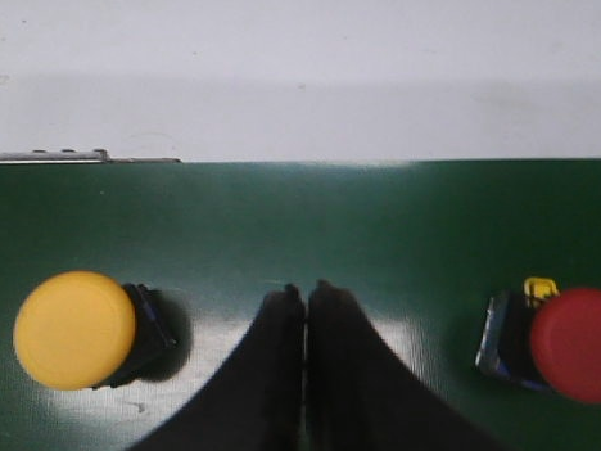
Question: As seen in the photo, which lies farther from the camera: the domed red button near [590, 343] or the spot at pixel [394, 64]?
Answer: the spot at pixel [394, 64]

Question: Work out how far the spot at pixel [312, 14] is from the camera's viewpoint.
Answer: 38.5 cm

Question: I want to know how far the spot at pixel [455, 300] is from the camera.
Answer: 28.1 cm

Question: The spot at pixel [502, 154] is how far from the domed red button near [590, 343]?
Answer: 17.3 cm

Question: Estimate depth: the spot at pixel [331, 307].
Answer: 10.9 cm

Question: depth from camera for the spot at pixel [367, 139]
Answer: 36.6 cm

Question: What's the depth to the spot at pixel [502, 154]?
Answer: 36.6 cm

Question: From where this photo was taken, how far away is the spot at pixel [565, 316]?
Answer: 21.7 cm

